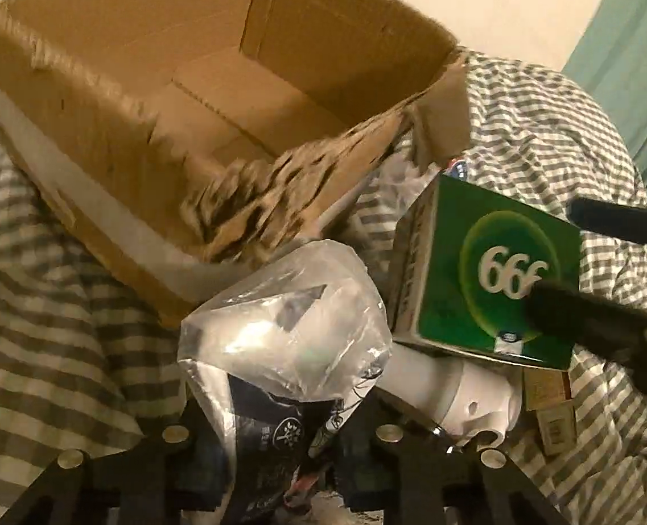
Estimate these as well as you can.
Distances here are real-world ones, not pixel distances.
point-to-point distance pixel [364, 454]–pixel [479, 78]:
51.4 centimetres.
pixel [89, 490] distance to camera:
5.0 centimetres.
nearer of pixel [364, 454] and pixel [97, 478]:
Pixel [97, 478].
